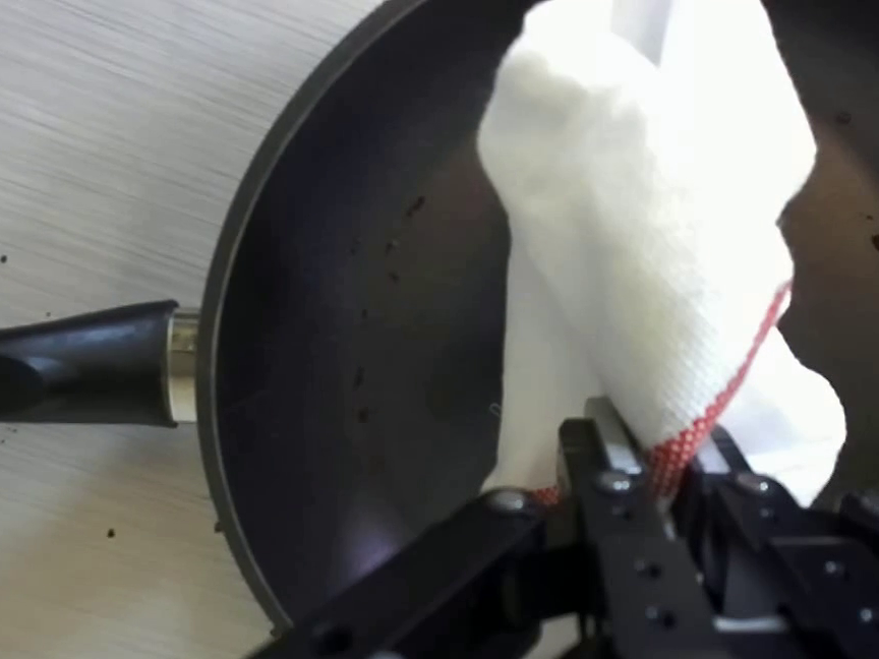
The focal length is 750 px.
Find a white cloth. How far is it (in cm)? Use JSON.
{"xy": [649, 156], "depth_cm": 13.7}
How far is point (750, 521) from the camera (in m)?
0.121
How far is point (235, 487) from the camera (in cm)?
25.0
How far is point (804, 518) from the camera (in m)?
0.121
